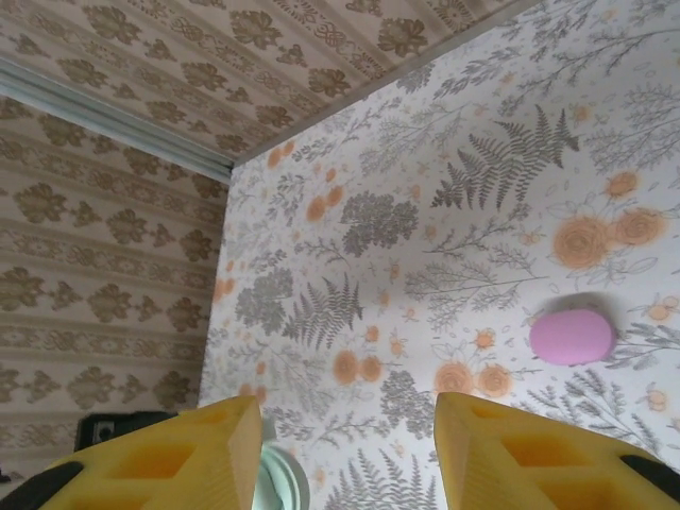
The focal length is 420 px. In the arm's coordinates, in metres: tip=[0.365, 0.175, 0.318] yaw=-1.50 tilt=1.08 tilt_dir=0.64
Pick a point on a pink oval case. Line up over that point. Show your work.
Pink oval case: pixel (572, 337)
Where the gripper would land: (650, 419)
Offset right in the image ≈ -0.031 m
Offset up in the image ≈ 0.059 m
Image right, in the arm's axes = (cos(yaw), sin(yaw)) = (cos(-1.50), sin(-1.50)) = (0.071, -0.997)
Image up, in the arm's axes = (-sin(yaw), cos(yaw)) = (0.997, 0.071)
Move = offset right × image right + offset up × image up = -0.031 × (0.071, -0.997) + 0.059 × (0.997, 0.071) = (0.057, 0.035) m
New position = tip + move = (0.365, 0.175) + (0.057, 0.035) = (0.422, 0.210) m
Distance to move = √(0.057² + 0.035²) = 0.067 m
Lined up to begin with (within 0.02 m)? 0.067 ≥ 0.02, so no
